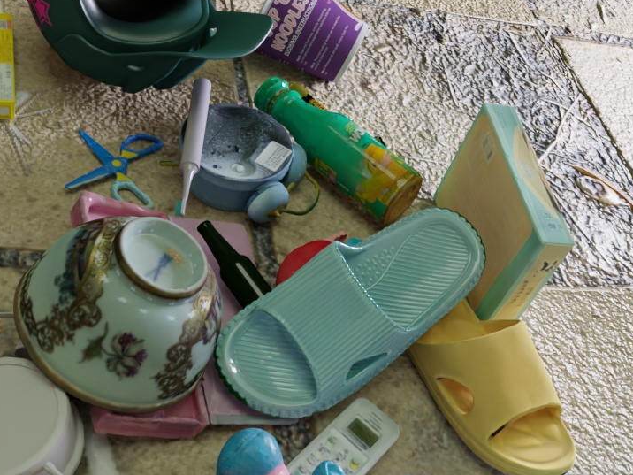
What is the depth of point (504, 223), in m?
0.809
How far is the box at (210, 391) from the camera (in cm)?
71.5
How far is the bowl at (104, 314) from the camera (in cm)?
61.7
